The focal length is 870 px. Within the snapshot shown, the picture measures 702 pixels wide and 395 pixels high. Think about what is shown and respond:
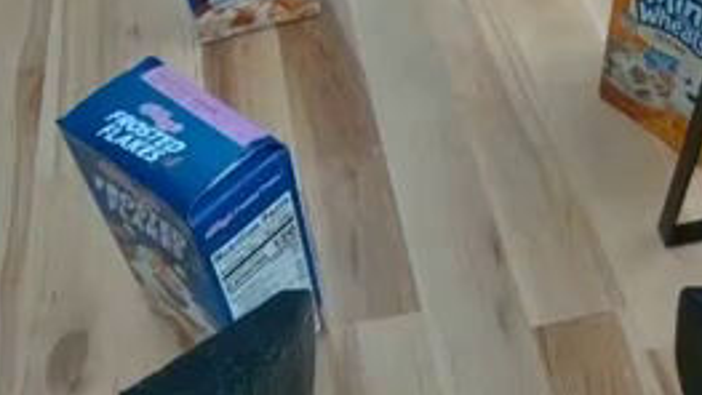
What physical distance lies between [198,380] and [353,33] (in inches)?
17.14

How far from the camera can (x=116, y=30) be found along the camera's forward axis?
20.51 inches

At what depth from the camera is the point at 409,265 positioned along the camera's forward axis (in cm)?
39.9

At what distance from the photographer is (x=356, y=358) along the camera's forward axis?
0.373 metres

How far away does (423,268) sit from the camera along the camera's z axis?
0.398 meters

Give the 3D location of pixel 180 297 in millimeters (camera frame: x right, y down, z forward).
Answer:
(-65, 39, 345)

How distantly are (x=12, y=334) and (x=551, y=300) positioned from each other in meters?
0.239

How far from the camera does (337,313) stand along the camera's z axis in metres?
0.388

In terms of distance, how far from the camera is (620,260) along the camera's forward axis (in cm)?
38.9

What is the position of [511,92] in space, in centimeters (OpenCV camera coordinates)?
(8.7, -5.7, 46.1)

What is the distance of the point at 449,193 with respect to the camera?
0.423m

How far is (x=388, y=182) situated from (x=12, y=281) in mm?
182

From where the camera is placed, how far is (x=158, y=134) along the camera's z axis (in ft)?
0.955

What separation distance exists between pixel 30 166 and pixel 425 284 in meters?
0.216

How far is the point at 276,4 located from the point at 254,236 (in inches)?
9.12

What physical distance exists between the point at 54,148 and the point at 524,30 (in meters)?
0.264

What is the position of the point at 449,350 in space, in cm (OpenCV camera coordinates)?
(4.3, 6.6, 37.1)

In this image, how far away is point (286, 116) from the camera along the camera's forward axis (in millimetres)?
465
